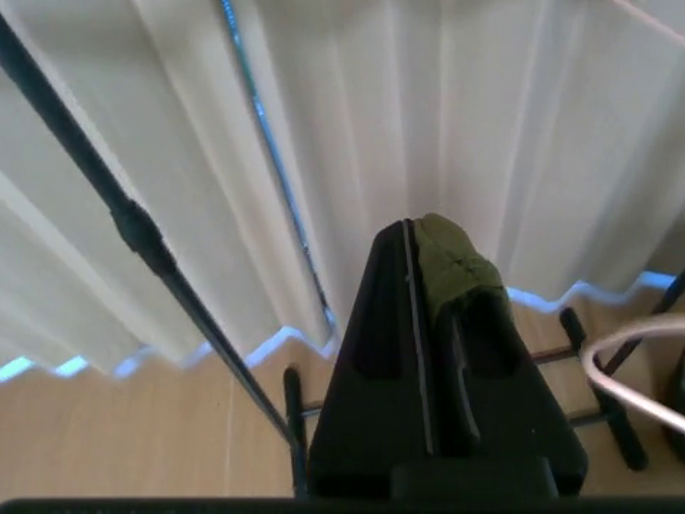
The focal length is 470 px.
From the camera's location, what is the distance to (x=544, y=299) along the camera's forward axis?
3.877ft

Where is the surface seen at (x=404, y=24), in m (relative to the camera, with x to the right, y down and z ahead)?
(0.075, -0.282, 0.559)

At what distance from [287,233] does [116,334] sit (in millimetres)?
649

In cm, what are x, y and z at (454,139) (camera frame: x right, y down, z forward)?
(18.5, -19.6, 75.7)

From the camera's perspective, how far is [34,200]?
0.754 meters

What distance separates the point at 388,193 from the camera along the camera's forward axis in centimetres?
79.8

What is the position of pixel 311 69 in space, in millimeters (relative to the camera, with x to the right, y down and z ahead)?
(-40, -253, 629)

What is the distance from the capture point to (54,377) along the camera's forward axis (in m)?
1.336

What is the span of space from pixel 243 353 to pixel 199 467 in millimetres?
281

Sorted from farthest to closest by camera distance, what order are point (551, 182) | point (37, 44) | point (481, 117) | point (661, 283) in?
point (661, 283) → point (551, 182) → point (481, 117) → point (37, 44)

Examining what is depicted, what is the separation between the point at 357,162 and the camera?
30.28 inches

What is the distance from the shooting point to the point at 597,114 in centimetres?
72.6

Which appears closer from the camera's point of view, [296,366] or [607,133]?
[607,133]

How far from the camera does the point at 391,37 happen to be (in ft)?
1.832

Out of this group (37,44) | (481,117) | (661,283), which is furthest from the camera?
(661,283)

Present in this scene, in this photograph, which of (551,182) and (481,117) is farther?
(551,182)

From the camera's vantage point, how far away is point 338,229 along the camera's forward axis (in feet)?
2.910

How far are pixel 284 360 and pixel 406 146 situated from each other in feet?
2.449

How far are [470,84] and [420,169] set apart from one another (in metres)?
0.156

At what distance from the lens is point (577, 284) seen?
114.8cm

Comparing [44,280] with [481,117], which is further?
[44,280]

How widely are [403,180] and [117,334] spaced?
0.863 m

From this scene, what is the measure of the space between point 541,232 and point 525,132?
341 millimetres
